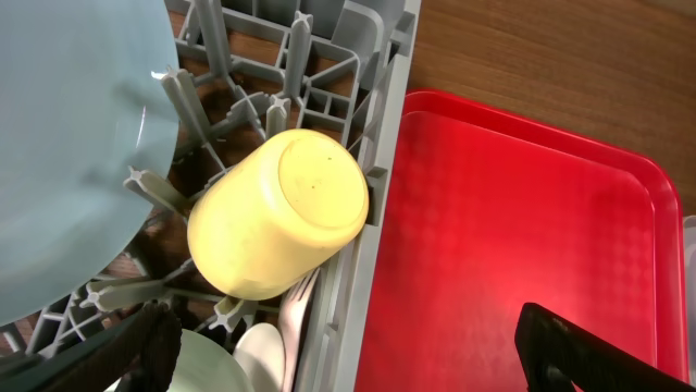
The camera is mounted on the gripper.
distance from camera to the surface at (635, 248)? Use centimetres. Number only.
33.0
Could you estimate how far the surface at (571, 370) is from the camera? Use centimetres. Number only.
7.2
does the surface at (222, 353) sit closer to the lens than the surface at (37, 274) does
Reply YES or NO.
NO.
